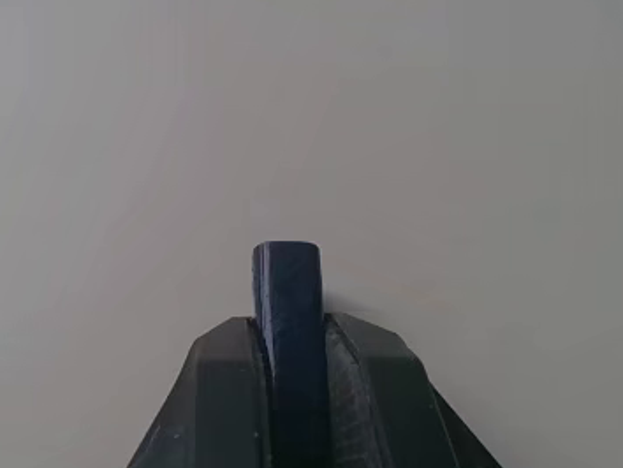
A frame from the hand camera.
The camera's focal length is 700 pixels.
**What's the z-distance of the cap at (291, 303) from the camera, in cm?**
9.5 centimeters

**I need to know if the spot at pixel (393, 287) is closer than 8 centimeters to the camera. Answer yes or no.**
no

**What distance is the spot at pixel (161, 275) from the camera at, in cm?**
10.7 centimeters

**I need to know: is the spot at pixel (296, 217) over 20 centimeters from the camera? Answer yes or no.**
no

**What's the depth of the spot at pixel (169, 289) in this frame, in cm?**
10.6 centimeters

